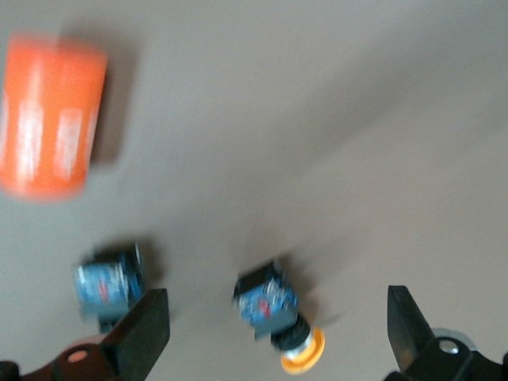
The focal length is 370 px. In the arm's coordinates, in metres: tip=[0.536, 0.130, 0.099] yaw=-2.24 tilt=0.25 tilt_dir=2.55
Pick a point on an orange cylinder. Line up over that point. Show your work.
Orange cylinder: at (55, 78)
Spot straight below the gripper: (286, 194)
Error right in the picture: about -0.118 m
Error up in the picture: about 0.089 m
Picture right, in the arm's axes = (cos(yaw), sin(yaw)) = (cos(-2.24), sin(-2.24)) = (-0.620, -0.784)
Picture up, in the arm's axes = (-sin(yaw), cos(yaw)) = (0.784, -0.620)
Move = error right * picture right + error up * picture up = -0.118 * (-0.620, -0.784) + 0.089 * (0.784, -0.620) = (0.143, 0.037) m
New position = tip + move = (0.536, 0.130) + (0.143, 0.037) = (0.679, 0.167) m
Distance to move = sqrt(0.143^2 + 0.037^2) = 0.148 m
Lined up to begin with (within 0.02 m)? 0.148 >= 0.02, so no
